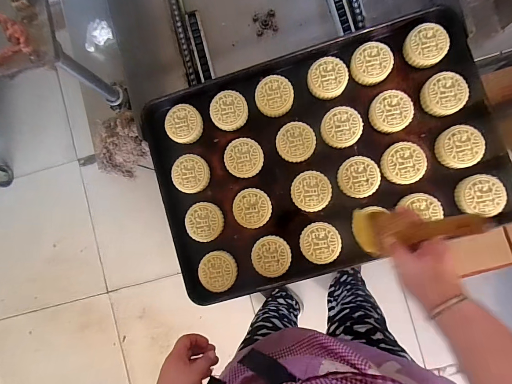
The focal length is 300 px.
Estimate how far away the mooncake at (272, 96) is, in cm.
55.6
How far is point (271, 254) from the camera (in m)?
0.530
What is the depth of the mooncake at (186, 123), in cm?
56.9
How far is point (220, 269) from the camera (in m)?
0.538
